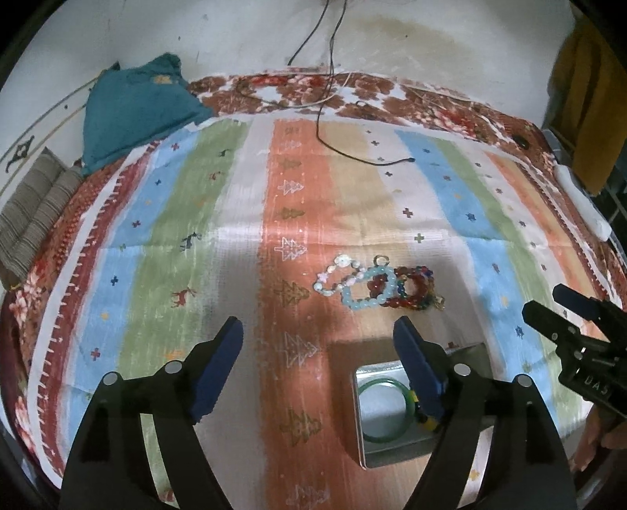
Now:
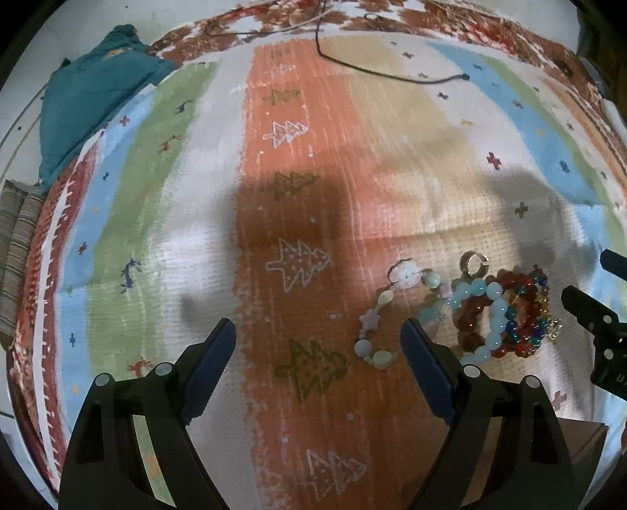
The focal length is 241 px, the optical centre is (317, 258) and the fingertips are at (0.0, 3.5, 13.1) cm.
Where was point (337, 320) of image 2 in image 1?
[306, 275]
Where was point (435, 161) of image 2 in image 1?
[369, 211]
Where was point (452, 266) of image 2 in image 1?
[369, 261]
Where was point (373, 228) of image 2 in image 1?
[329, 239]
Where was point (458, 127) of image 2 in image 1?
[390, 193]
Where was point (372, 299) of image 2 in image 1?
[324, 269]
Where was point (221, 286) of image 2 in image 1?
[250, 253]
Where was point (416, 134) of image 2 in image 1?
[362, 196]
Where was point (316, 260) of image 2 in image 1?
[299, 249]
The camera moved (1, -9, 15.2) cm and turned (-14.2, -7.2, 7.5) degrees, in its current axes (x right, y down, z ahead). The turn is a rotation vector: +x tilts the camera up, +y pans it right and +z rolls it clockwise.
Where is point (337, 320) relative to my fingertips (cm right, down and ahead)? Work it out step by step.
Match in image 1: (306, 275)
Lens distortion: small
Without the rotation = (306, 275) rotated by (14.2, 7.2, -7.5) degrees = (335, 214)
Parallax in y = 214 - 320 = -106 px
Pixels from centre = 214 - 258 = -44 px
Depth = (focal length · move down - pixels from centre · move ahead) / parallax = (241 · (-9) - (-44) · 15.2) / (-106) = (-2169 - (-668.8)) / (-106) = -1500.2 / (-106) = 14.2 cm
Right of the camera = (x - centre x) · depth / focal length = (337 - 317) · 14.2 / 241 = 1.2 cm
Down from the camera = (y - centre y) · depth / focal length = (320 - 258) · 14.2 / 241 = 3.7 cm
Offset = (right, down, depth) - fingertips = (1.2, 3.7, 14.2) - (0.0, 3.5, 13.1) = (1.2, 0.2, 1.1) cm
Would closing now pinch that exact spot? maybe
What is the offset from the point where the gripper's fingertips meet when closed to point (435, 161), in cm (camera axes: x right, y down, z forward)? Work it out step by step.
Match in image 1: (369, 211)
Lens distortion: too large to triangulate
Estimated depth ≈ 17.2 cm
Right of the camera ≈ 9.8 cm
Down from the camera ≈ -8.1 cm
Offset = (right, down, depth) - fingertips = (9.8, -8.1, 17.2) - (0.0, 3.5, 13.1) = (9.8, -11.6, 4.1) cm
Would closing now pinch that exact spot? no
